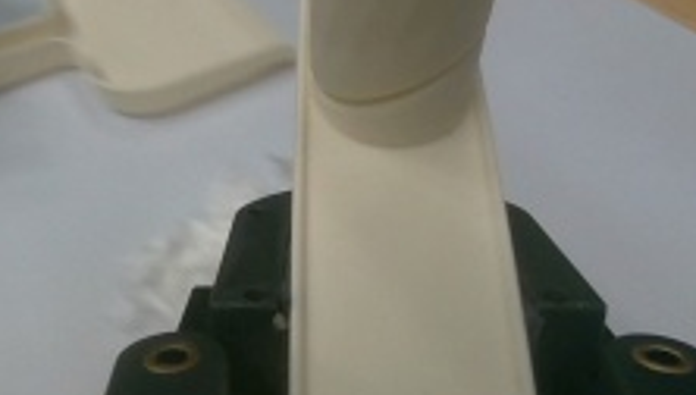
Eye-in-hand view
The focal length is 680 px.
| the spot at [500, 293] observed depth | 8 cm. |
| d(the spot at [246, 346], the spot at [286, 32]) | 32 cm. |
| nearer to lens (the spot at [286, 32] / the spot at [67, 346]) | The spot at [67, 346]. |
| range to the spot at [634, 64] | 35 cm. |
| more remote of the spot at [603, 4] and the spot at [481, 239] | The spot at [603, 4]. |
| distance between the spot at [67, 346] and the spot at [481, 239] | 21 cm. |
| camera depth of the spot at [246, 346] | 8 cm. |
